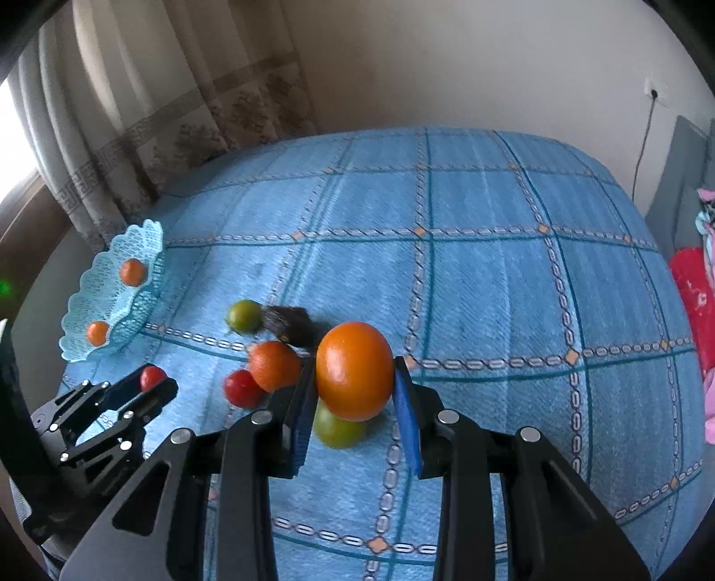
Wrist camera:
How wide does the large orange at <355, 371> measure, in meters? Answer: roughly 0.031 meters
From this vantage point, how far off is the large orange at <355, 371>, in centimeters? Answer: roughly 10.2 centimeters
